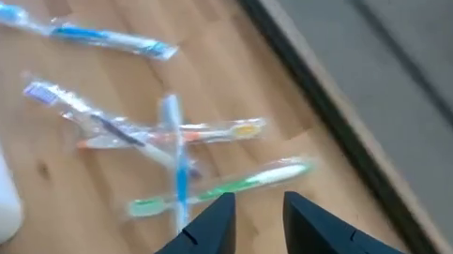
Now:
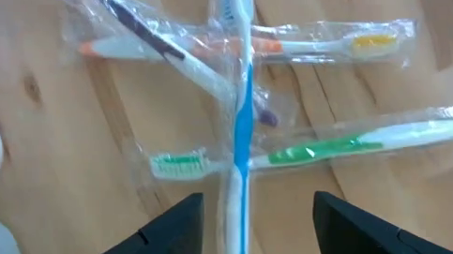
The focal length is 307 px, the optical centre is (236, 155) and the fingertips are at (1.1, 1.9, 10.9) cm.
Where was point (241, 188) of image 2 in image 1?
[184, 215]
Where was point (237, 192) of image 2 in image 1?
[182, 218]
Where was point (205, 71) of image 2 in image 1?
[158, 152]
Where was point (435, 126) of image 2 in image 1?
[286, 168]
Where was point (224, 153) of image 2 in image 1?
[173, 196]
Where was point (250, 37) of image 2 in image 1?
[181, 132]
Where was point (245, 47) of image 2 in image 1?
[178, 137]
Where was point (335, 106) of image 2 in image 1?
[232, 164]
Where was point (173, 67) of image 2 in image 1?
[138, 151]
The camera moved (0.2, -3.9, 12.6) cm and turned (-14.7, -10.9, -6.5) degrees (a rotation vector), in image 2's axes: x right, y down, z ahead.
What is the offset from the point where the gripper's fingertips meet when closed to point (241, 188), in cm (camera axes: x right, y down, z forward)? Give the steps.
Match in image 1: (184, 215)
Lens distortion: small
Without the rotation = (184, 215) rotated by (14.7, 10.9, 6.5) degrees = (242, 132)
Shift in y = 132 - 188 = -56 px
Pixels from centre = 132 - 155 = -23 px
Depth = (focal length × move down - pixels from centre × move ahead) / shift = (307 × (-3.9) - (-23) × 12.6) / (-56) = (-1197.3 - (-289.8)) / (-56) = -907.5 / (-56) = 16.2 cm
Right of the camera = (x - centre x) × depth / focal length = (241 - 236) × 16.2 / 307 = 0.3 cm
Down from the camera = (y - centre y) × depth / focal length = (188 - 155) × 16.2 / 307 = 1.7 cm
Offset = (right, down, depth) - fingertips = (0.3, 1.7, 16.2) - (1.1, 1.9, 10.9) = (-0.8, -0.2, 5.3) cm
If I closed now, would that point be between the fingertips? no
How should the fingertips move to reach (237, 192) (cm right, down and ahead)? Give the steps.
Match in image 1: (182, 218)
Lens distortion: small
Without the rotation = (182, 218) rotated by (14.7, 10.9, 6.5) degrees = (239, 135)
Shift in y = 135 - 192 = -57 px
Pixels from centre = 135 - 155 = -20 px
Depth = (focal length × move down - pixels from centre × move ahead) / shift = (307 × (-3.9) - (-20) × 12.6) / (-57) = (-1197.3 - (-252)) / (-57) = -945.3 / (-57) = 16.6 cm
Right of the camera = (x - centre x) × depth / focal length = (237 - 236) × 16.6 / 307 = 0.1 cm
Down from the camera = (y - centre y) × depth / focal length = (192 - 155) × 16.6 / 307 = 2.0 cm
Offset = (right, down, depth) - fingertips = (0.1, 2.0, 16.6) - (1.1, 1.9, 10.9) = (-1.0, 0.1, 5.7) cm
If I closed now, would that point be between the fingertips? no
